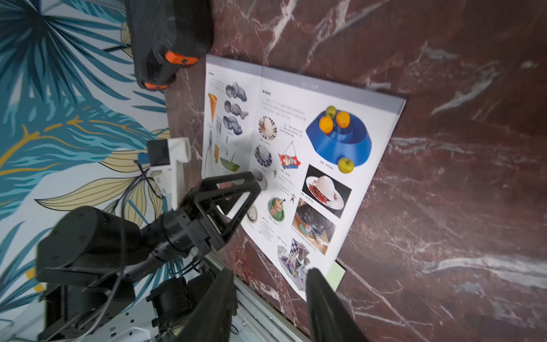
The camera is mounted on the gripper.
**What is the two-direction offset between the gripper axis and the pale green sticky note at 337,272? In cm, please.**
Right: 7.9 cm, down: 11.7 cm.

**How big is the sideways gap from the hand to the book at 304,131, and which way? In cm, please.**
Right: 4.2 cm.

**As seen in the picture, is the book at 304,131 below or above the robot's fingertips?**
Above.

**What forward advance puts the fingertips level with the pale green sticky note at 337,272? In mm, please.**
90 mm.

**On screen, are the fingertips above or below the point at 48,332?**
Above.

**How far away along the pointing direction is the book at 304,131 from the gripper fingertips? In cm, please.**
16.6 cm.

